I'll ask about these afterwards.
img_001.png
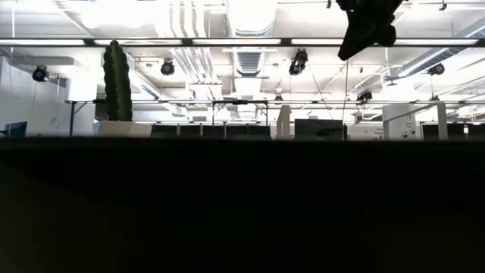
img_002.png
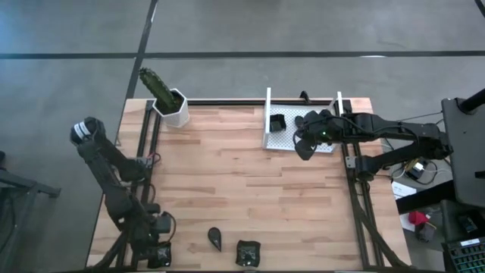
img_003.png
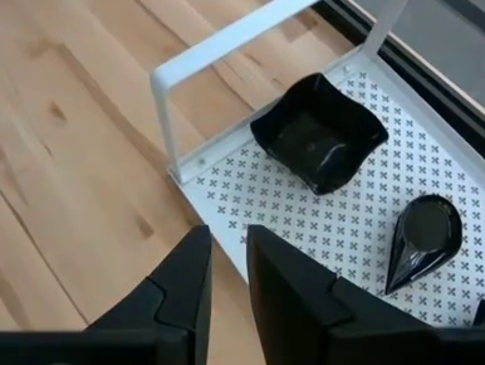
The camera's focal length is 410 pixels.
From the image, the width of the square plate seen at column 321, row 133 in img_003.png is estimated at 8.9 cm.
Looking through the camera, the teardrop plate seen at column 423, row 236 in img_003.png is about 32.6 cm away.
